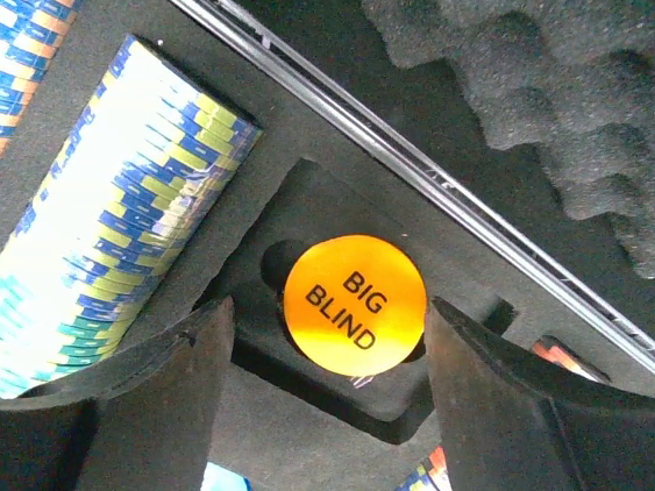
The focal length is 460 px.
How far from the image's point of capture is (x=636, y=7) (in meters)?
0.069

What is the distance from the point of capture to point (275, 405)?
154 mm

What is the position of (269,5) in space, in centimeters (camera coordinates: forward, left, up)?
(10.4, 1.3, 5.5)

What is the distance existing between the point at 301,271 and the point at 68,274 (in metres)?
0.066

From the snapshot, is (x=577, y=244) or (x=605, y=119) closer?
(x=605, y=119)

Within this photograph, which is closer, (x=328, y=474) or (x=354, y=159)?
(x=354, y=159)

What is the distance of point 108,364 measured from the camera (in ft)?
0.295

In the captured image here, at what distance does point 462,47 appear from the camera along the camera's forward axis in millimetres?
97

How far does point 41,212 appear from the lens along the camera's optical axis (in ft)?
0.364

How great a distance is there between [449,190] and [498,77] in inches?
1.59

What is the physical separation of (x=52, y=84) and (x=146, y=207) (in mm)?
39

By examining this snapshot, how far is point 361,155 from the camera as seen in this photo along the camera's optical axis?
0.127m

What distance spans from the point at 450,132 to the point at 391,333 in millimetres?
67

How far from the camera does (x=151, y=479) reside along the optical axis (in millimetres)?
85

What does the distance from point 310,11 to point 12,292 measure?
0.101m

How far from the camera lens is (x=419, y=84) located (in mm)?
114

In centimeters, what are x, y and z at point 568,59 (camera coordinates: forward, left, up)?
(7.6, -4.1, 3.1)

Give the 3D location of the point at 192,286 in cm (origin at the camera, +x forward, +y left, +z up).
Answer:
(13.5, 4.0, -1.2)

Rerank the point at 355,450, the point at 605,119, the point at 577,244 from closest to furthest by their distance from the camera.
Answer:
the point at 605,119 → the point at 577,244 → the point at 355,450

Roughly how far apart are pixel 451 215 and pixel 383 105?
41mm

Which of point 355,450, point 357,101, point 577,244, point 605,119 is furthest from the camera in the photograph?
point 355,450

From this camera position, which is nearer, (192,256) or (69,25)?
(69,25)

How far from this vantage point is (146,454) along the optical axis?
8.2cm
